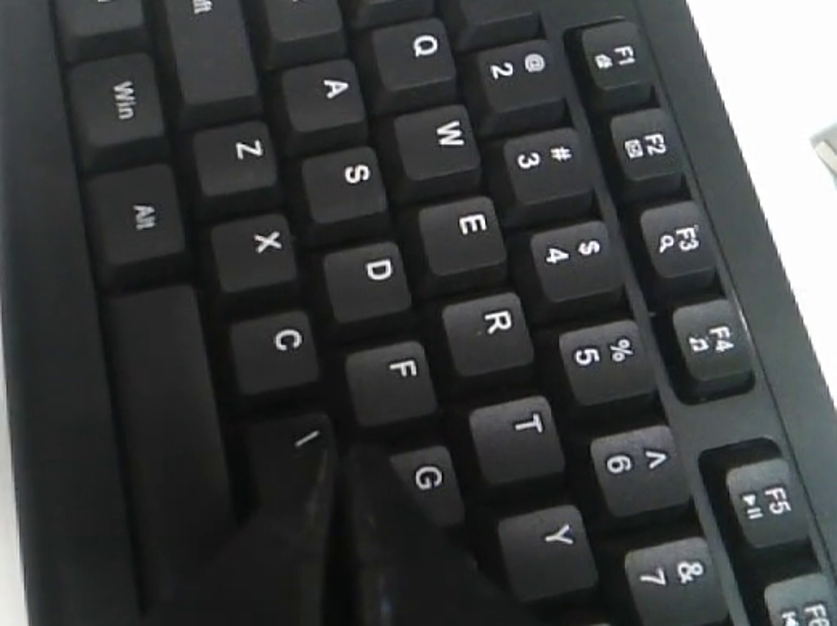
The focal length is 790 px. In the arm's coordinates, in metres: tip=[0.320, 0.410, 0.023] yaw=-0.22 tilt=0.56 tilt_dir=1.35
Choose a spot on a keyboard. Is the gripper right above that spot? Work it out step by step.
Keyboard: at (428, 215)
Going straight down, the gripper lands at: (335, 540)
Gap right in the picture: about 0.017 m
Gap up in the picture: about 0.058 m
Picture right, in the arm's axes = (cos(yaw), sin(yaw)) = (cos(-0.22), sin(-0.22)) = (0.976, -0.218)
Picture up, in the arm's axes = (-sin(yaw), cos(yaw)) = (0.218, 0.976)
Move = gap right * picture right + gap up * picture up = 0.017 * (0.976, -0.218) + 0.058 * (0.218, 0.976) = (0.029, 0.053) m
Goal = tip + move = (0.320, 0.410) + (0.029, 0.053) = (0.349, 0.463) m
Length of the move = sqrt(0.029^2 + 0.053^2) = 0.060 m
Lined up (within 0.02 m)? 0.060 >= 0.02, so no
